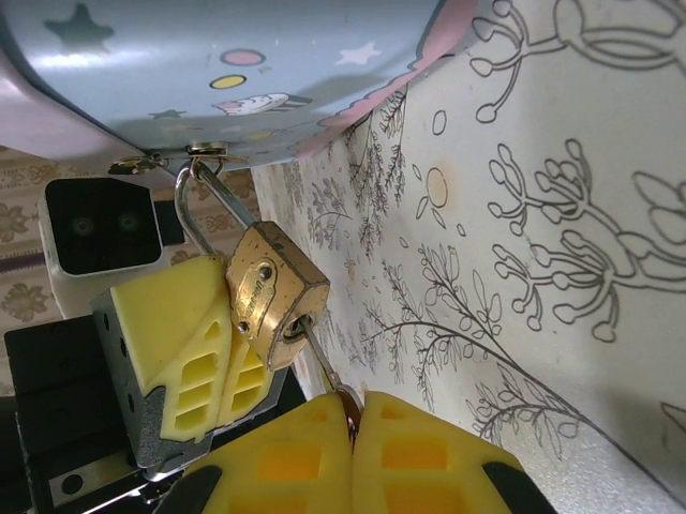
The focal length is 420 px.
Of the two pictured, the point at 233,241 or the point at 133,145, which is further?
the point at 233,241

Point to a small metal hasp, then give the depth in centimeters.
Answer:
(205,153), 11.8 centimeters

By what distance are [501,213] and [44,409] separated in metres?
0.16

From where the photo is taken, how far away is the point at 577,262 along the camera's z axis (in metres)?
0.06

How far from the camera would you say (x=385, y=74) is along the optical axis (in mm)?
75

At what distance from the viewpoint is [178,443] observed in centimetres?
13.6

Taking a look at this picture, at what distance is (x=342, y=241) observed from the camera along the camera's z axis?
18.4cm

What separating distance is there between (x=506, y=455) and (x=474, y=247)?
36 millimetres

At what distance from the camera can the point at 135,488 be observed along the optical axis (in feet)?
0.49

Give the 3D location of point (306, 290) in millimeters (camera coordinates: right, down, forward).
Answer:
(-9, 8, 96)

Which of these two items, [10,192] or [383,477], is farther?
[10,192]

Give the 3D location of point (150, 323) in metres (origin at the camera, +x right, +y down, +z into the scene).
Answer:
(-0.054, 0.019, 0.114)

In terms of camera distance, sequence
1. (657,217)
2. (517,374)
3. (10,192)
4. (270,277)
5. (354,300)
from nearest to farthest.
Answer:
(657,217) → (517,374) → (270,277) → (354,300) → (10,192)

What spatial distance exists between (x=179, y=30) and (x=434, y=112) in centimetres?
5.2

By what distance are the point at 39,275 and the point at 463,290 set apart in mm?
845

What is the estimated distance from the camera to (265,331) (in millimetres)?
103

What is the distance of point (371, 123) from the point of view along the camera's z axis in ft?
0.39

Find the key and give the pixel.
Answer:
[319,359]

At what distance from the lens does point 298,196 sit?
280 millimetres

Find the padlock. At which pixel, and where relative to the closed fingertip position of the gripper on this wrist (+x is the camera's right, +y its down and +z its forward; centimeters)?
[273, 292], offset (-1.9, -2.7, 0.8)
